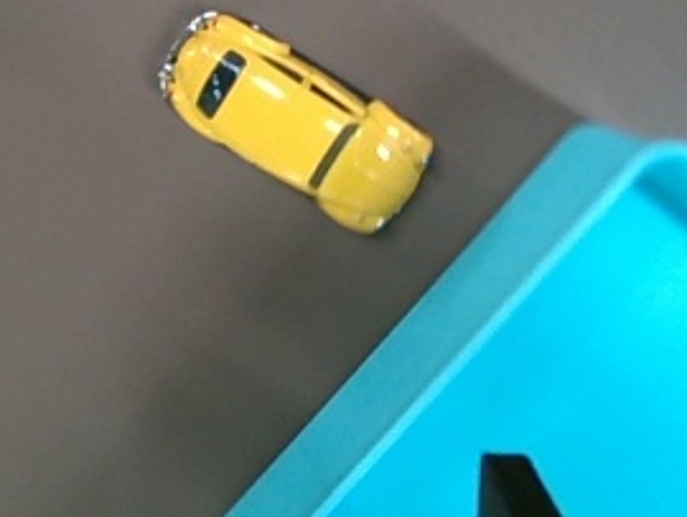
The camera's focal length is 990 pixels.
The physical width of the yellow beetle car comes out to 0.043 m.
The overall length of the yellow beetle car works out to 0.110 m.
